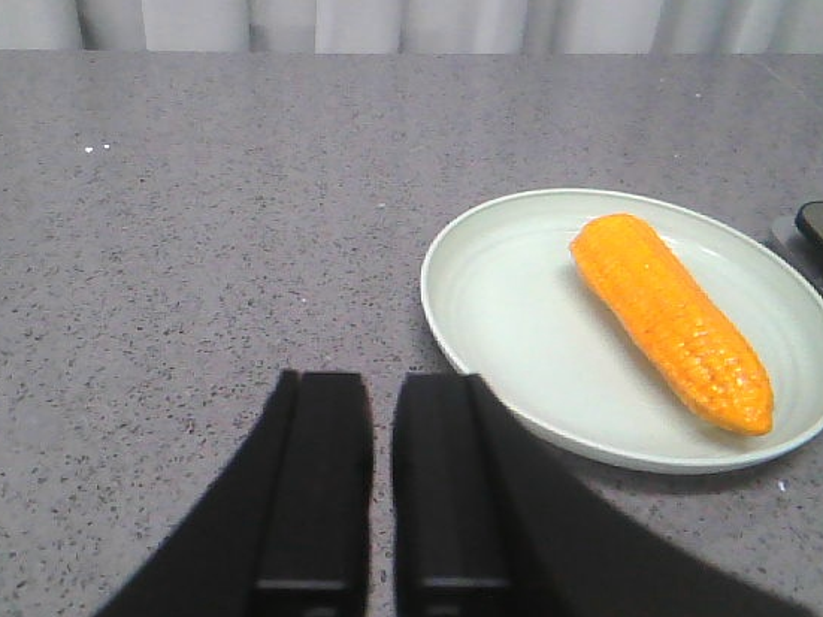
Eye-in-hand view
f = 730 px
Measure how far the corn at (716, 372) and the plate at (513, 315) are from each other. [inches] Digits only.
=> 4.1
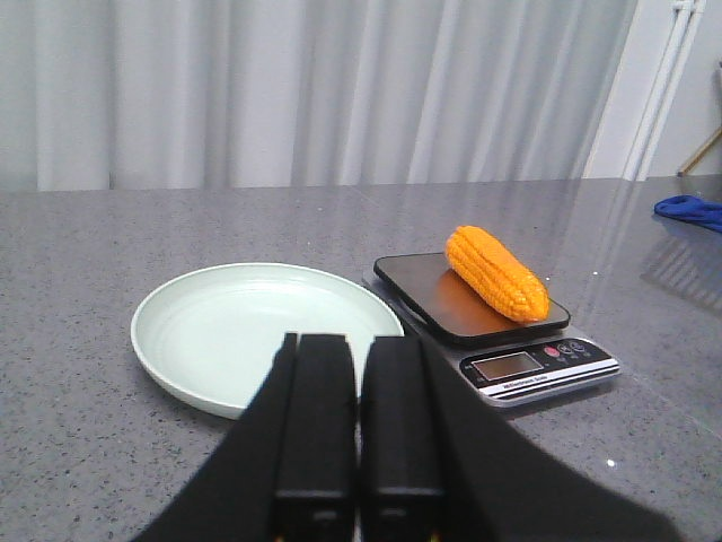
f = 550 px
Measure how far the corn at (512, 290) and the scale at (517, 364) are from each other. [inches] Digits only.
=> 2.4
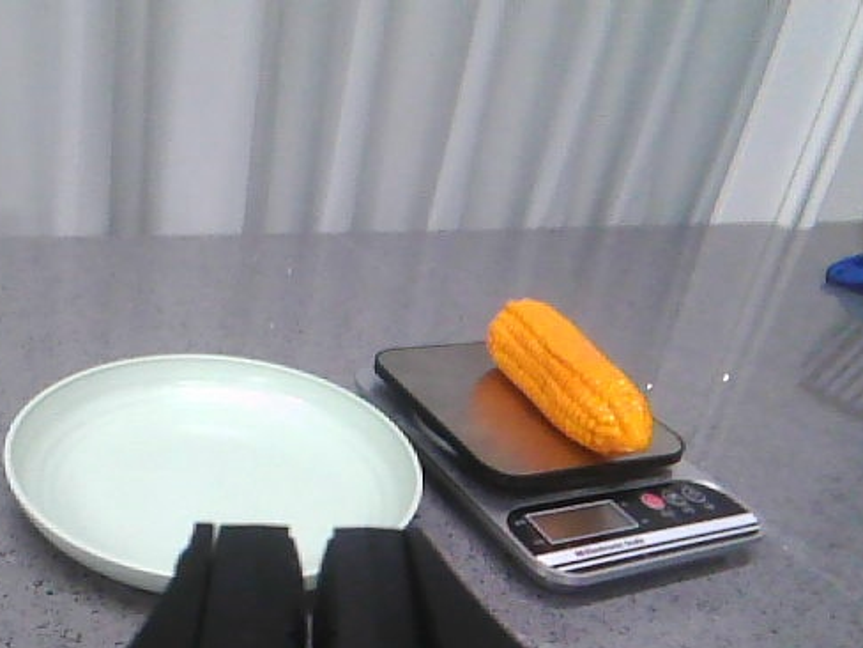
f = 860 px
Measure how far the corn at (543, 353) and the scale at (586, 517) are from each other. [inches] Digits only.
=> 4.3
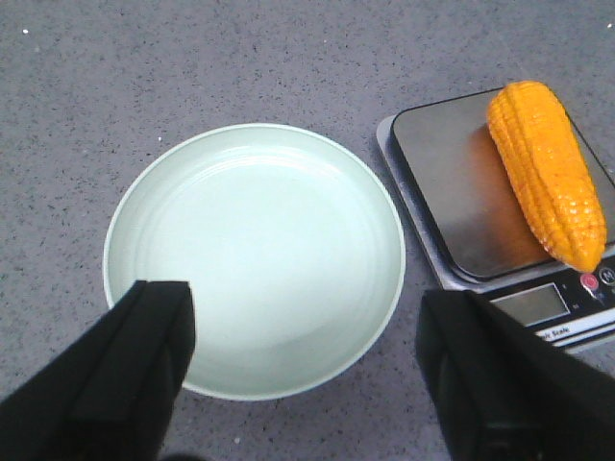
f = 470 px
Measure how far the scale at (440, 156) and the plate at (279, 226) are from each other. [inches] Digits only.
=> 5.1
